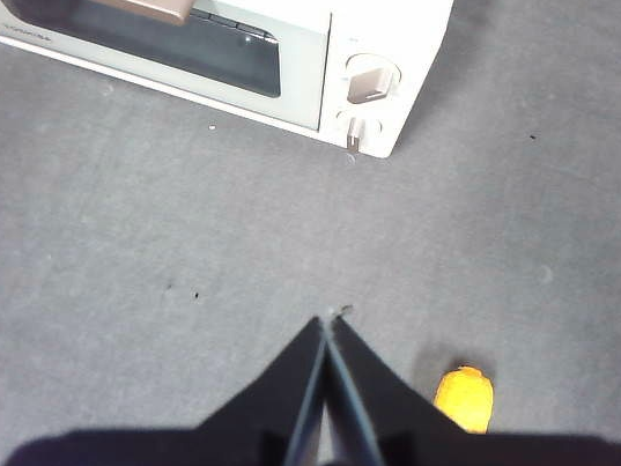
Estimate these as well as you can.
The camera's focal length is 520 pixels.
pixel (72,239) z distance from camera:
45.2 centimetres
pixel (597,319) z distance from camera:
45.9 centimetres
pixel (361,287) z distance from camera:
45.6 centimetres
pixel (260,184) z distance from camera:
47.4 centimetres
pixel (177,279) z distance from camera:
44.9 centimetres
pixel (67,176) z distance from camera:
46.5 centimetres
